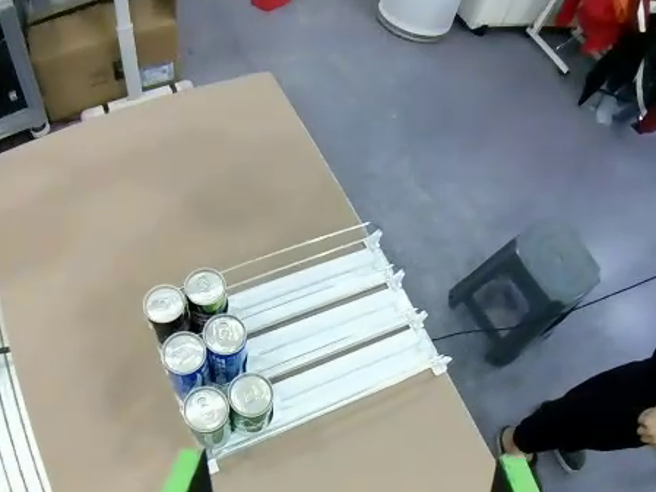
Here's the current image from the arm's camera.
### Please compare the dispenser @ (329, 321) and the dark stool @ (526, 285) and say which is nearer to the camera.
the dispenser

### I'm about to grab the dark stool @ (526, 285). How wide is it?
29.7cm

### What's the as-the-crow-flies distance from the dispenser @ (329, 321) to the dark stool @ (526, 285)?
94.5cm

